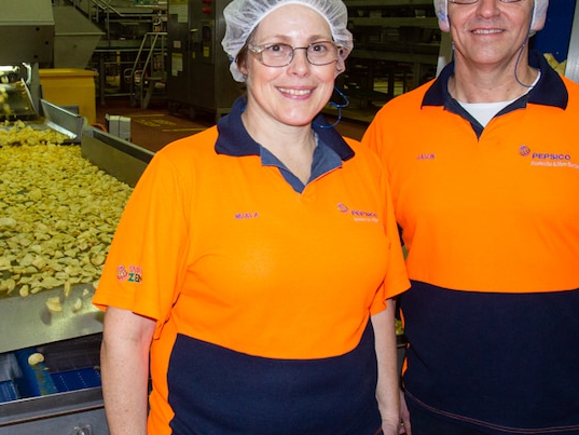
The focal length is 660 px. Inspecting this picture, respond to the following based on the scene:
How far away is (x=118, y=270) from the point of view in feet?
3.63

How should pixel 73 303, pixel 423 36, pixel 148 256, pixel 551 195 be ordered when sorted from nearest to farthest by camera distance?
pixel 148 256 → pixel 551 195 → pixel 73 303 → pixel 423 36

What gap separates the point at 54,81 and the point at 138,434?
6.45 m

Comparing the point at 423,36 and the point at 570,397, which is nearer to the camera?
the point at 570,397

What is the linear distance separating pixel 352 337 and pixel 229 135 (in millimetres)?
431

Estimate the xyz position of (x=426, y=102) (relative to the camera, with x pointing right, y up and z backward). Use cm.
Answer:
(31, 27, -154)

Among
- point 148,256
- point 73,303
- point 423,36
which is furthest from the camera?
point 423,36

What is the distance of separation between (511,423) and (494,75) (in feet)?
2.39

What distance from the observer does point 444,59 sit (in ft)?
6.90

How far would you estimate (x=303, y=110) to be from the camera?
47.5 inches

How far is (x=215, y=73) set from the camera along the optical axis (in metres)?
9.02

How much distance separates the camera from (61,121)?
4.53m

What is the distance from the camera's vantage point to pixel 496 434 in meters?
1.41

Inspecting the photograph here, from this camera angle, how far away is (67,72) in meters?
7.09

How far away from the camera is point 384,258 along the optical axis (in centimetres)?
126

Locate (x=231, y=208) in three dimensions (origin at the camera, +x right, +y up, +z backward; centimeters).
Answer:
(-10, 1, -113)

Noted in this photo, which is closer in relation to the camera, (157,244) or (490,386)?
(157,244)

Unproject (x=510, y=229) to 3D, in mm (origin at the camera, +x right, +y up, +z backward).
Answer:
(447, -24, -1373)

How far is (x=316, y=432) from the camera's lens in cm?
119

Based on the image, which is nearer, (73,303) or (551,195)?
(551,195)

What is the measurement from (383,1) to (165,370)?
329 inches

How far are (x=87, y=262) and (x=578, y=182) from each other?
1.51 meters

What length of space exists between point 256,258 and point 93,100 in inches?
263
